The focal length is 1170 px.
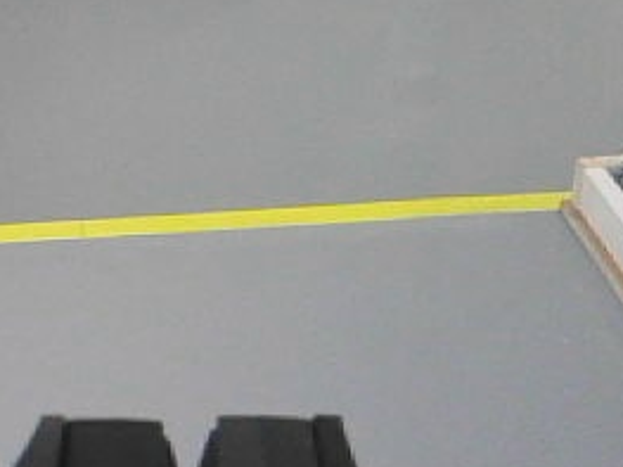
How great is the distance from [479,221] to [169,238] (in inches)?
18.81

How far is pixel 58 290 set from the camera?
5.486ft

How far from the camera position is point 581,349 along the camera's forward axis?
5.196 feet

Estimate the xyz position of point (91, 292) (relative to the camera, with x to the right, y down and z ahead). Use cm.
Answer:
(-31.7, 8.6, 166.8)

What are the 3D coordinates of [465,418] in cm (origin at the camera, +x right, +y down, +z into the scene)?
(18.4, 22.4, 146.1)

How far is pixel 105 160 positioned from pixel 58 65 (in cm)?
42.5

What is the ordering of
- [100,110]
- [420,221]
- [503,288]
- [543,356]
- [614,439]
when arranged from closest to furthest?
[614,439] → [543,356] → [503,288] → [420,221] → [100,110]

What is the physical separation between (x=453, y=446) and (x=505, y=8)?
4.623 feet

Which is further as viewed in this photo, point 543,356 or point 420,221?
point 420,221

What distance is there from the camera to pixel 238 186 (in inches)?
76.10

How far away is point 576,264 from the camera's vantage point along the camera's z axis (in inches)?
68.88

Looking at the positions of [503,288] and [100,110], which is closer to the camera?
[503,288]

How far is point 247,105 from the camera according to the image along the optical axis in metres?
2.185

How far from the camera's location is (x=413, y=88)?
2250mm

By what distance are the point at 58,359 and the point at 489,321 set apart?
58.4 cm

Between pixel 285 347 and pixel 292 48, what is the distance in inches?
39.28

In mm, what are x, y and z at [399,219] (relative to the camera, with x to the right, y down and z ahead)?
(134, -22, 1844)

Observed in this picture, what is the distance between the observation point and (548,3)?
261.9cm

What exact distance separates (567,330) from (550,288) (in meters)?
0.102

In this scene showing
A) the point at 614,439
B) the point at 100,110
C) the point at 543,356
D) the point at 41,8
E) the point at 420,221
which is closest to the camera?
the point at 614,439

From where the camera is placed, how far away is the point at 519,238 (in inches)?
71.22

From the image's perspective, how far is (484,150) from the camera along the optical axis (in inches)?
80.61
